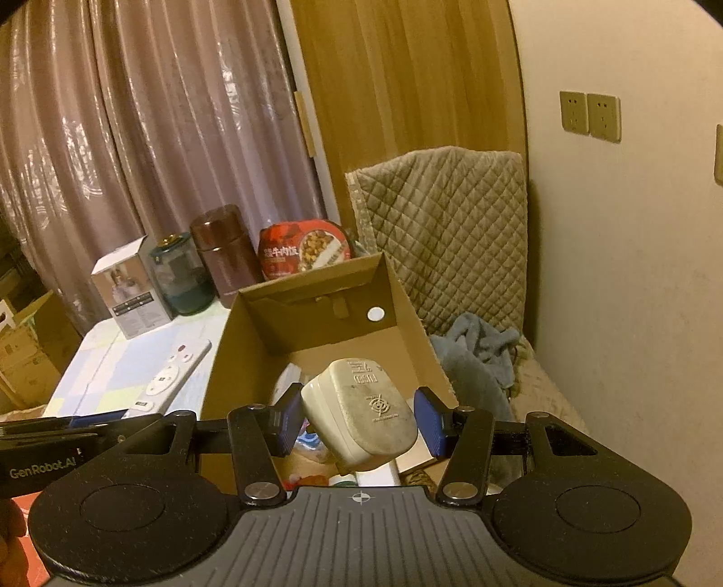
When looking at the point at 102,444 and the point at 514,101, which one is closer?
the point at 102,444

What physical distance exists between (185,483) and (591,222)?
2.563ft

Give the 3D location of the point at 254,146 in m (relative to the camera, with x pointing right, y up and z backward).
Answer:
(-0.458, 0.720, -1.290)

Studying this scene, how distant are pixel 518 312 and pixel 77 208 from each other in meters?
2.001

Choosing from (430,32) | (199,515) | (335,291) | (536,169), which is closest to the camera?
(199,515)

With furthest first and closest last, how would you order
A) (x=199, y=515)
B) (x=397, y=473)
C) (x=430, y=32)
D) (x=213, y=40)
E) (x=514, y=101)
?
(x=213, y=40) > (x=514, y=101) > (x=430, y=32) > (x=397, y=473) > (x=199, y=515)

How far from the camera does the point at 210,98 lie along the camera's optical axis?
1.160 meters

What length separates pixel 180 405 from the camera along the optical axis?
0.470 m

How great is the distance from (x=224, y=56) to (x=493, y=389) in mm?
1539

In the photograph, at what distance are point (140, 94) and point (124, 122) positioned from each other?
0.473 ft

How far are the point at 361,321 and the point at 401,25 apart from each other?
0.620 m

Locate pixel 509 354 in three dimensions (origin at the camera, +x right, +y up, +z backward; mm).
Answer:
(361, -100, -758)

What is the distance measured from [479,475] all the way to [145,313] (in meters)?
0.773

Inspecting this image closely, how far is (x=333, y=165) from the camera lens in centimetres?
67.0

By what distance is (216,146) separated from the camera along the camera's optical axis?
127.5 cm

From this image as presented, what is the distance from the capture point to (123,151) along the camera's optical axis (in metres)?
1.102

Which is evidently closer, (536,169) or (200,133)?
(536,169)

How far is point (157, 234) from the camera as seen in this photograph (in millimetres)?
1349

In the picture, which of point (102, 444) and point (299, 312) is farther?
point (299, 312)

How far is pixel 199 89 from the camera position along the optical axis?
3.667 ft

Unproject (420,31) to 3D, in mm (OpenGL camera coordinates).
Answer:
(128, 599, -525)

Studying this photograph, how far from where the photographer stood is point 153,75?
40.50 inches

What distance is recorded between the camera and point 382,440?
11.3 cm
